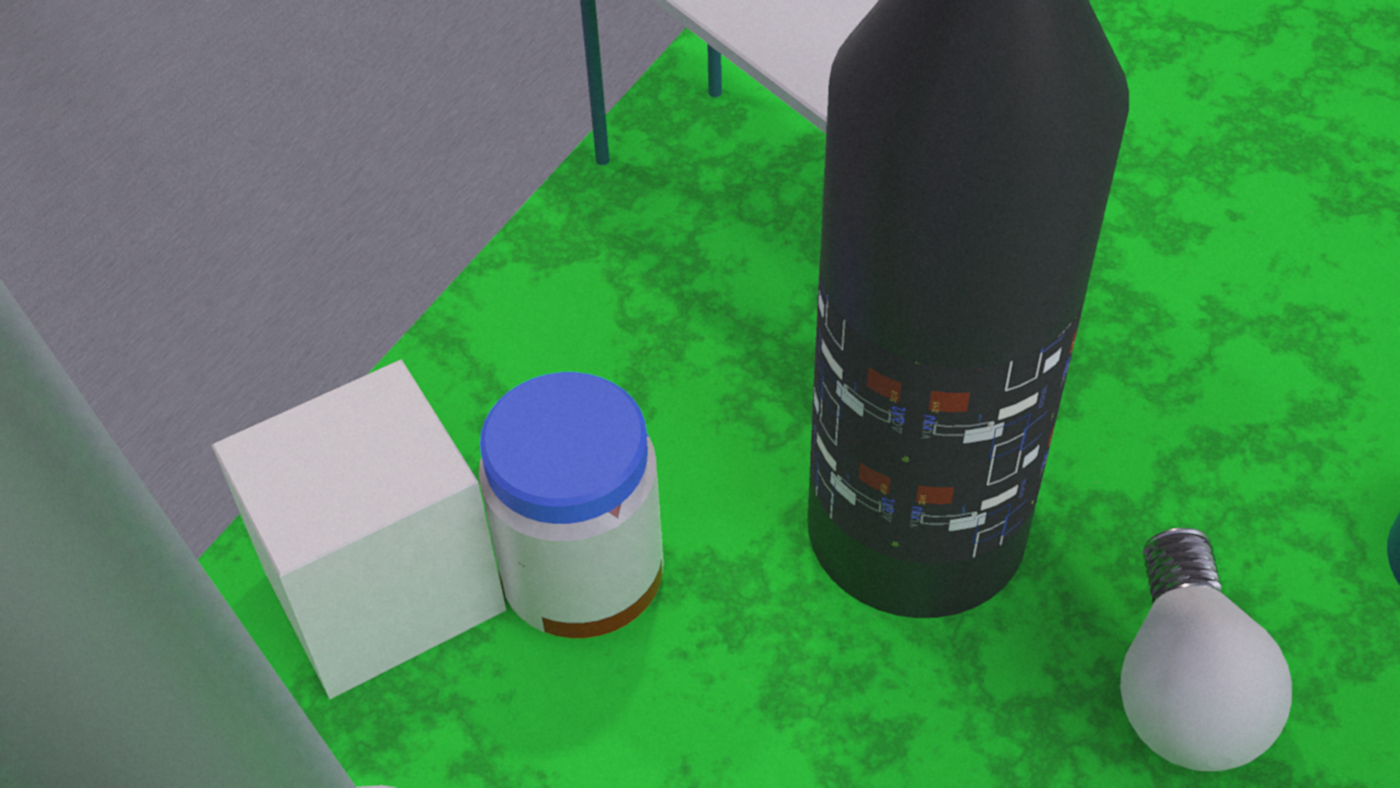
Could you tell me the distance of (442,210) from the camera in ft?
5.988

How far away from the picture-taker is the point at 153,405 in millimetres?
1673

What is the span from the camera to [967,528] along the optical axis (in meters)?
0.614

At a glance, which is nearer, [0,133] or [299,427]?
[299,427]

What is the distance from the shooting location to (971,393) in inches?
21.66

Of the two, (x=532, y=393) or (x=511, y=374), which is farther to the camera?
(x=511, y=374)

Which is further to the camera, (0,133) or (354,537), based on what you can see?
(0,133)

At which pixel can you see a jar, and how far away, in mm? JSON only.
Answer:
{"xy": [572, 504], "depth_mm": 587}

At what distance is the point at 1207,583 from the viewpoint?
24.60 inches

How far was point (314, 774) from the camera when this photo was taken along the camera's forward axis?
0.329 meters

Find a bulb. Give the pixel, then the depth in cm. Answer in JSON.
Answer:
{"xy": [1201, 664], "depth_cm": 58.5}

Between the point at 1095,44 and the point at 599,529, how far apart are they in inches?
9.40

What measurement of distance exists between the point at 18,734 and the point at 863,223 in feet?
1.036

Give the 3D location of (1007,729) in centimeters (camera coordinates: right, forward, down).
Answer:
(11.3, 63.3, 12.4)

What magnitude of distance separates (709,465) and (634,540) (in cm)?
9.7

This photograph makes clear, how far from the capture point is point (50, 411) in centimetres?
23.8

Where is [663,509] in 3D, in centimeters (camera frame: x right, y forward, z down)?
(-1.5, 69.6, 4.7)

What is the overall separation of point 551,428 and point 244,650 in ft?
1.000

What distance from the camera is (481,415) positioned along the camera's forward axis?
0.727m
